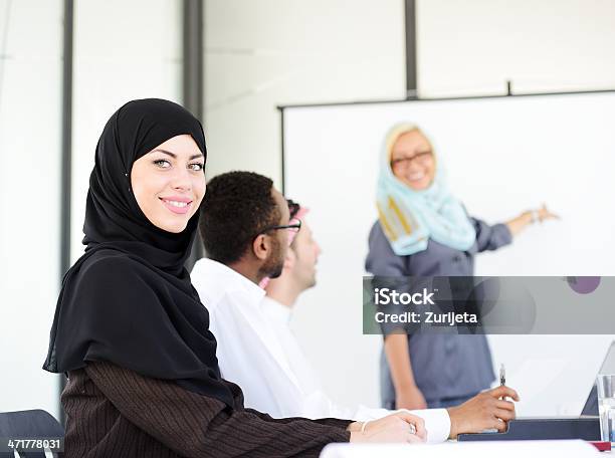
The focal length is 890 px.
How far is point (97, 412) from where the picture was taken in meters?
1.71

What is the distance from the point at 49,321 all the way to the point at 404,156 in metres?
1.85

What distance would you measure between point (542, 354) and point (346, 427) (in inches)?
93.8

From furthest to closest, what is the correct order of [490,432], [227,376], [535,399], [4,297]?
[535,399] > [4,297] > [227,376] > [490,432]

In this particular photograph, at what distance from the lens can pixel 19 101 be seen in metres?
3.09

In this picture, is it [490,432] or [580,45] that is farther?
[580,45]

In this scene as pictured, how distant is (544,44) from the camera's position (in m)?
4.38

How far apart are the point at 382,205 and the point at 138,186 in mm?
2462

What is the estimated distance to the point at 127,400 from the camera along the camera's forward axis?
5.43 feet

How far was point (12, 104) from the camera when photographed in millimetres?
3059

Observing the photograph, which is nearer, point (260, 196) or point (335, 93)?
point (260, 196)

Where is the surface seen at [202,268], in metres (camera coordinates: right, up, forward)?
(-0.30, -0.11, 2.58)

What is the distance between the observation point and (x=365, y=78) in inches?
177

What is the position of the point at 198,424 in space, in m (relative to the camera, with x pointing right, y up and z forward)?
(-0.20, -0.36, 1.66)

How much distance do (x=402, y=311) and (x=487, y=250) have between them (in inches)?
19.3

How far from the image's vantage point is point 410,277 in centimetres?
418

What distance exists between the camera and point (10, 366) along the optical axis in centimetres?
298

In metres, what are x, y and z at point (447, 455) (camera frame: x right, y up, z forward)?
(0.14, -0.23, 0.92)

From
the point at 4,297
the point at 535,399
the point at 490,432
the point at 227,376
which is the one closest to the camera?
the point at 490,432

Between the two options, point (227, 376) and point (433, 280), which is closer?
point (227, 376)

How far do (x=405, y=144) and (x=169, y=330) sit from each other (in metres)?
2.70

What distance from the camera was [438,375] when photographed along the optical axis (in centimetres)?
405

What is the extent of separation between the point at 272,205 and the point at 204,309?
2.69 feet
